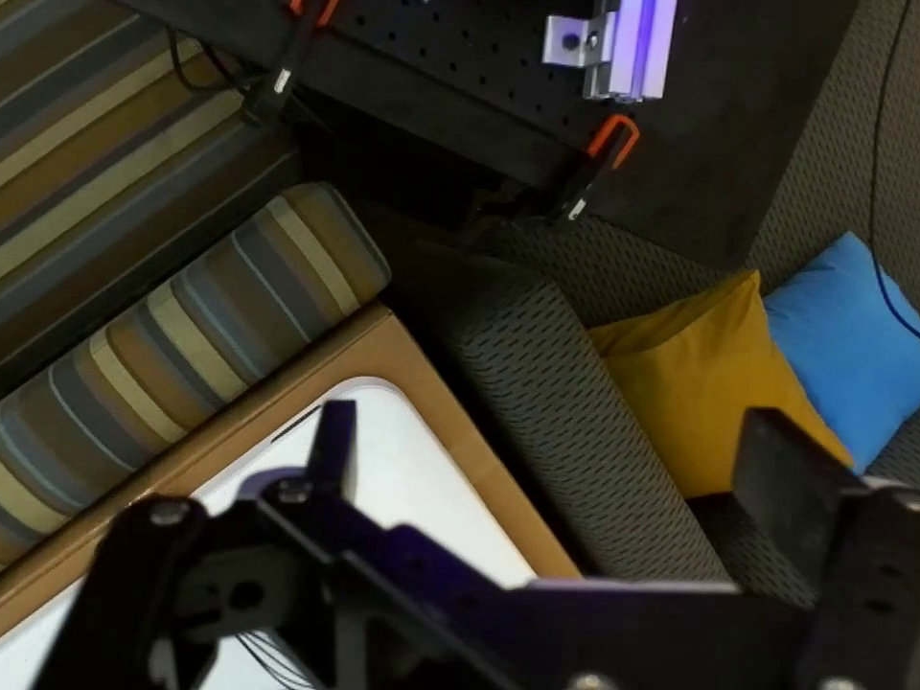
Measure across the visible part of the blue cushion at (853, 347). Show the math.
True size ≈ 23.2 cm
Edges: (798, 274), (906, 418)
Size in the image = sqrt((906 - 798)^2 + (418 - 274)^2) = 180 px
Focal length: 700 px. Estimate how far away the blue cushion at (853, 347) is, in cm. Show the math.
Depth = focal length * true size / size in the image = 700 * 23.2 / 180 = 90.2 cm
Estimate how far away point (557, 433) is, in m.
0.75
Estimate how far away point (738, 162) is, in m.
0.61
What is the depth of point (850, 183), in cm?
97.9
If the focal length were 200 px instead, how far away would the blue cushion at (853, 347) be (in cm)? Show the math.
Depth = focal length * true size / size in the image = 200 * 23.2 / 180 = 25.8 cm
